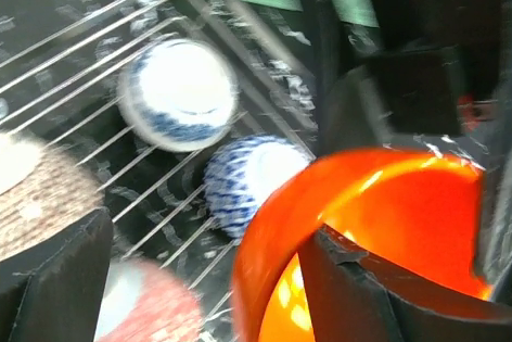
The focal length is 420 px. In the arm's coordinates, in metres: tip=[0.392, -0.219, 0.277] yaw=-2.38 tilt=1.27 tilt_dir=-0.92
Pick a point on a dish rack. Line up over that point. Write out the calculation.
Dish rack: pixel (152, 187)
Spot straight below the gripper: (129, 275)
Gap right in the image ≈ 0.034 m
Gap up in the image ≈ 0.102 m
Image right, in the arm's axes = (cos(yaw), sin(yaw)) = (cos(-2.38), sin(-2.38)) = (-0.724, -0.690)
Image up, in the arm's axes = (-sin(yaw), cos(yaw)) = (0.690, -0.724)
Move = gap right × image right + gap up × image up = 0.034 × (-0.724, -0.690) + 0.102 × (0.690, -0.724) = (0.046, -0.097) m
Goal = tip + move = (0.392, -0.219) + (0.046, -0.097) = (0.438, -0.316) m
Distance to move = √(0.046² + (-0.097)²) = 0.107 m
Lined up before moving (within 0.02 m)? 0.107 ≥ 0.02, so no
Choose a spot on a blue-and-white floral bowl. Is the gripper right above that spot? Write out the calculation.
Blue-and-white floral bowl: pixel (179, 89)
Spot straight below the gripper: (129, 275)
Gap right in the image ≈ 0.036 m
Gap up in the image ≈ 0.169 m
Image right, in the arm's axes = (cos(yaw), sin(yaw)) = (cos(-2.38), sin(-2.38)) = (-0.724, -0.690)
Image up, in the arm's axes = (-sin(yaw), cos(yaw)) = (0.690, -0.724)
Move = gap right × image right + gap up × image up = 0.036 × (-0.724, -0.690) + 0.169 × (0.690, -0.724) = (0.091, -0.147) m
Goal = tip + move = (0.392, -0.219) + (0.091, -0.147) = (0.483, -0.366) m
Distance to move = √(0.091² + (-0.147)²) = 0.173 m
Lined up (within 0.02 m)? 0.173 ≥ 0.02, so no
